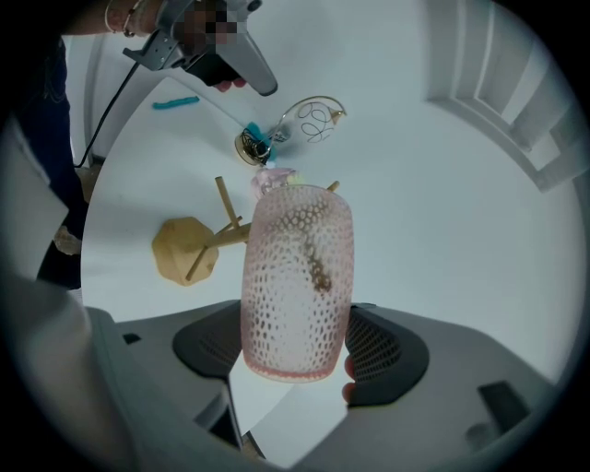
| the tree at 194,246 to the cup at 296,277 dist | 327 millimeters. |
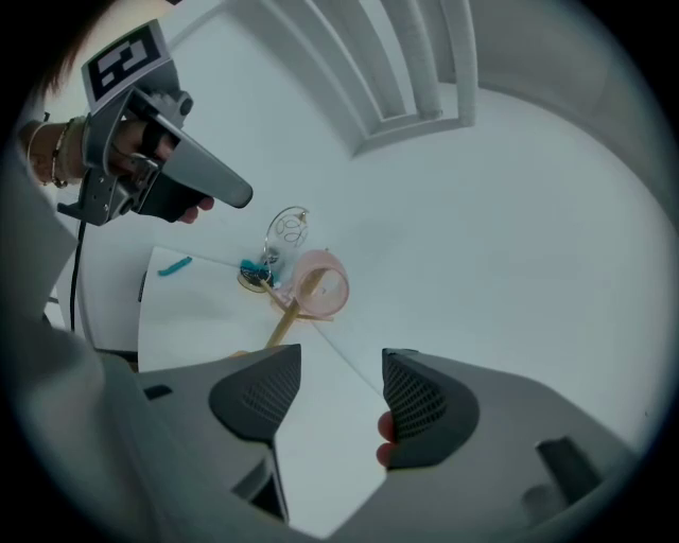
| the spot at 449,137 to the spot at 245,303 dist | 1162 millimeters. |
